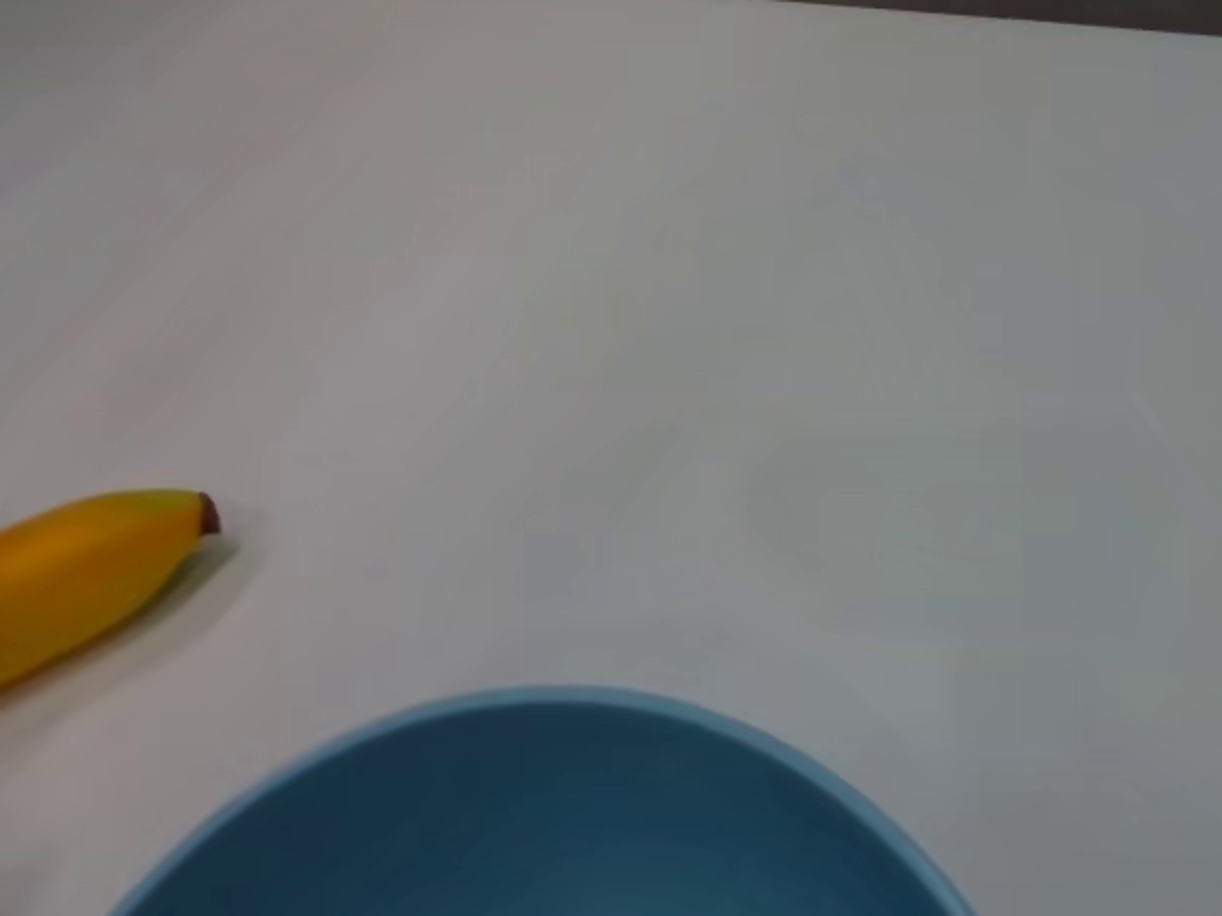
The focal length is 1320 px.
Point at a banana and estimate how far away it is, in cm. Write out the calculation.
Pixel: (86, 571)
Edge pixels: (59, 506), (121, 624)
Size in the image = √((121 − 59)² + (624 − 506)²) = 133 px
Actual size ≈ 3.5 cm
Distance from the camera = focal length × actual size / size in the image = 1320 × 3.5 / 133 = 34.7 cm
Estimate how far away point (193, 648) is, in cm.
35.4
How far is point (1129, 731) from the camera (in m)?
0.280
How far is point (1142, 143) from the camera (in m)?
0.414
